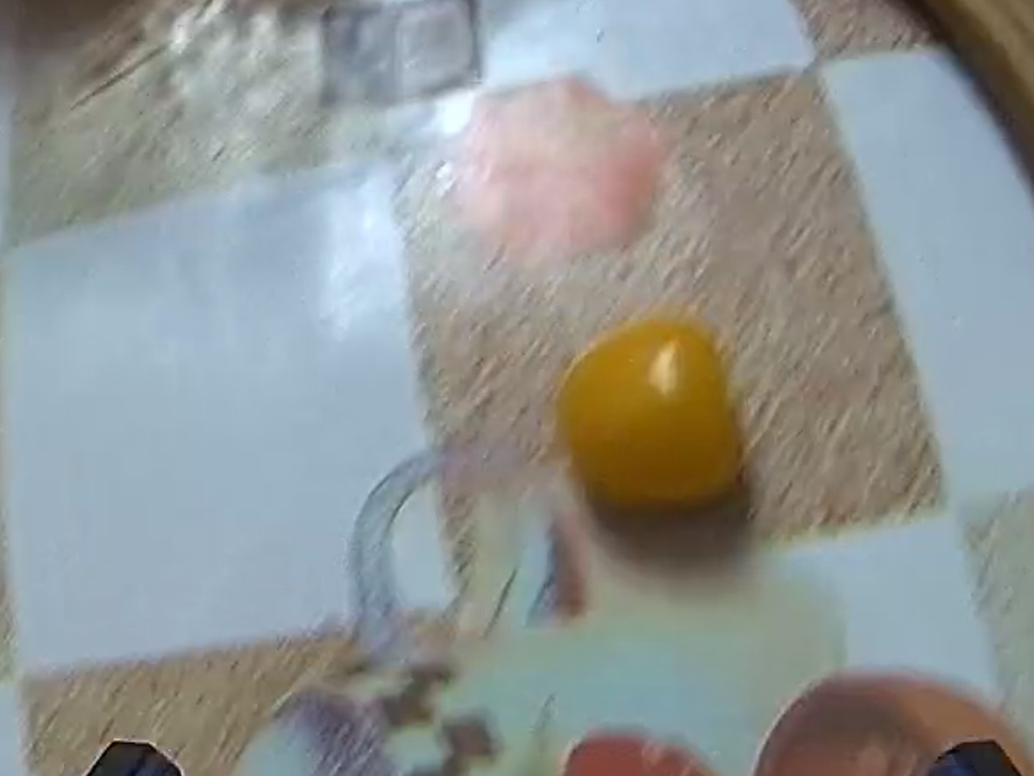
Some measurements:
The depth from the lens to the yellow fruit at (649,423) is 0.120 metres.
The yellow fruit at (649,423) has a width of 0.020 metres.
